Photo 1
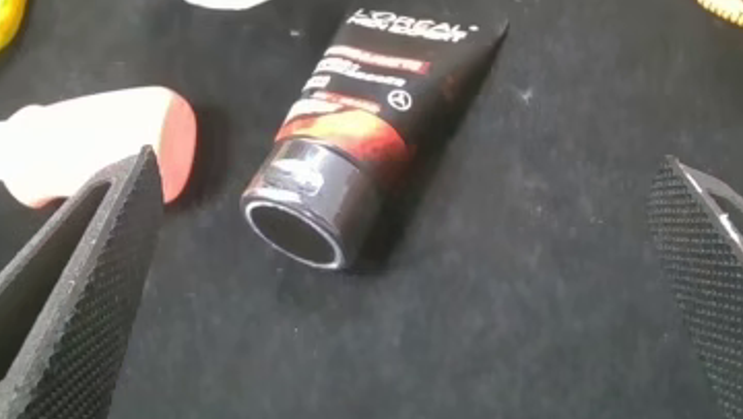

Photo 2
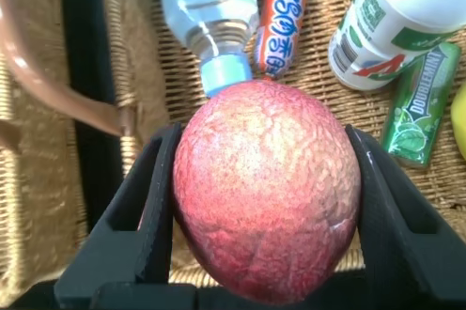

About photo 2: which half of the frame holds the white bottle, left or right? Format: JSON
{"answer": "right"}
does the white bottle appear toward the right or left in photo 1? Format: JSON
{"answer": "left"}
